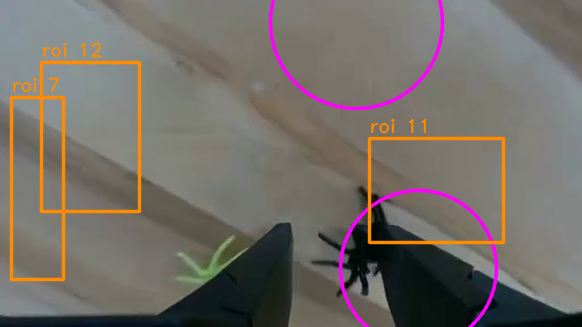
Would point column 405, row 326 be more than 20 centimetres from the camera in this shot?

no

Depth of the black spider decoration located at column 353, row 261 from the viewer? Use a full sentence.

The distance between the lens and the black spider decoration located at column 353, row 261 is 11.6 centimetres.

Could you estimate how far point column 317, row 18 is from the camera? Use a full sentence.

In this image, the depth of point column 317, row 18 is roughly 8.4 centimetres.

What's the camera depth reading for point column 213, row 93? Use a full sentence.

The depth of point column 213, row 93 is 9.5 centimetres.

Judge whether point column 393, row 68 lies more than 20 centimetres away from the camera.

no

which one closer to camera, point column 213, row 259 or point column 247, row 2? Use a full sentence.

Of point column 213, row 259 and point column 247, row 2, the one in front from the camera's view is point column 247, row 2.

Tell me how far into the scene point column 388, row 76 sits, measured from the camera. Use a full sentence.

The photo places point column 388, row 76 at a depth of 8.8 centimetres.

